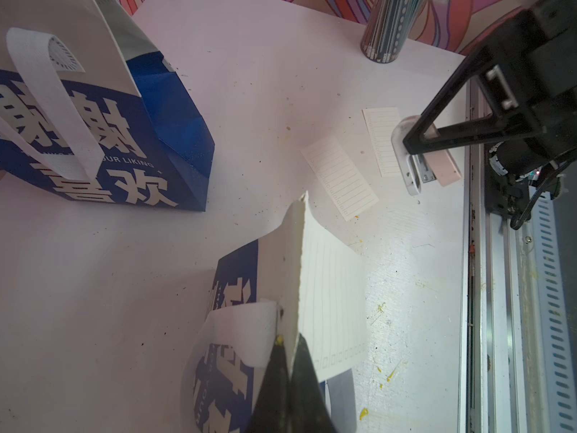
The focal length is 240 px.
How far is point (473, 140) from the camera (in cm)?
18.4
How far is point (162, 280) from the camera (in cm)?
33.1
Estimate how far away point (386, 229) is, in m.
0.381
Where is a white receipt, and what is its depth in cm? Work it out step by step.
Position in the image: (351, 193)
Endpoints: (316, 142), (363, 210)
Apparent size = √((363 - 316)² + (210 - 142)²) = 83 px
Real size ≈ 13.7 cm
Depth = focal length · real size / apparent size = 240 · 13.7 / 83 = 39.6 cm
